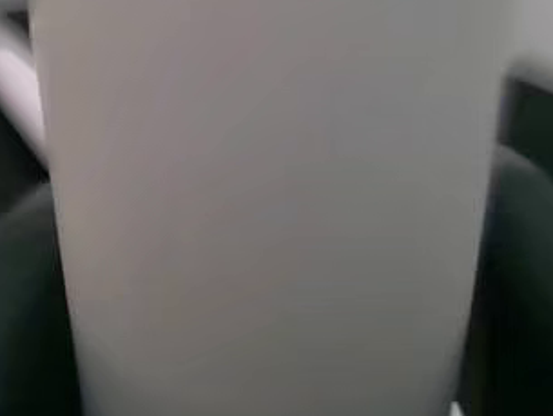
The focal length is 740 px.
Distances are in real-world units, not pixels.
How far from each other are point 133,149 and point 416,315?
2.7 cm

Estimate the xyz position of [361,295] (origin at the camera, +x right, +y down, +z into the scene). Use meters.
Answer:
(0.006, 0.006, 0.059)

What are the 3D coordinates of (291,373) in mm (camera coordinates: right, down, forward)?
(1, 13, 60)

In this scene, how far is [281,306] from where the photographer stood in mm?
57

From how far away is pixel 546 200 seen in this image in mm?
72

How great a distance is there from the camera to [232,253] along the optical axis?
0.181 ft

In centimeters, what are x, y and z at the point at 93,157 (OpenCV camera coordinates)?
(-1.4, -0.4, 5.6)

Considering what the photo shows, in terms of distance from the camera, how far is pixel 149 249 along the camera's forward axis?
0.056 meters

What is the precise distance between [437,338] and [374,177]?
0.017 metres

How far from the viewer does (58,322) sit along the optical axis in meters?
0.063

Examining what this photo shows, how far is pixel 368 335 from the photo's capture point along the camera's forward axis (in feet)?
0.199

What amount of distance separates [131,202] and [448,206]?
2.5 centimetres

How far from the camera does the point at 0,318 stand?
60 mm

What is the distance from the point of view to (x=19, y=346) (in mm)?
59

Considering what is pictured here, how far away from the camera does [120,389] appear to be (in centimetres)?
6.4
